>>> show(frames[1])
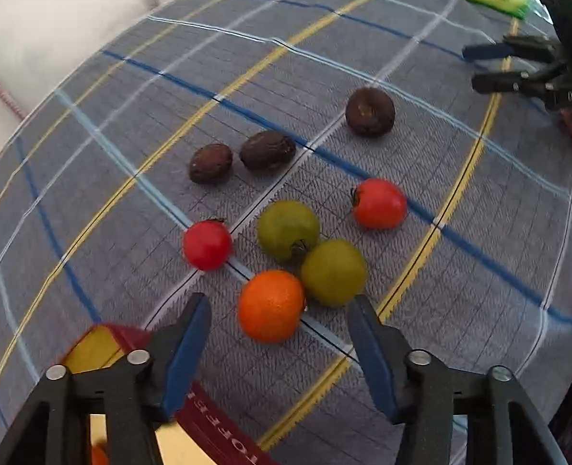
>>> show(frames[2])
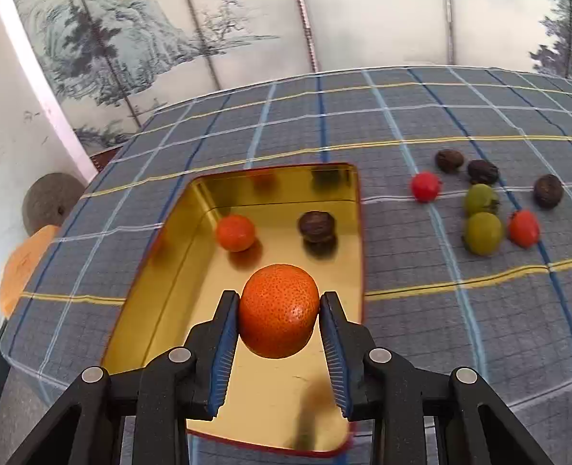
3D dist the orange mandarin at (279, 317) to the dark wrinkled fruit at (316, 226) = 6 inches
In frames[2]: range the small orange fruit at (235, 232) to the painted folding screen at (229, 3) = 40 inches
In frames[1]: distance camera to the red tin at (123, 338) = 5 inches
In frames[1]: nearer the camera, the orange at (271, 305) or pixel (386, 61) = the orange at (271, 305)
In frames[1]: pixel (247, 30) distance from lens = 12 inches
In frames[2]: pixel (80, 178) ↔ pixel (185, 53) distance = 44 inches
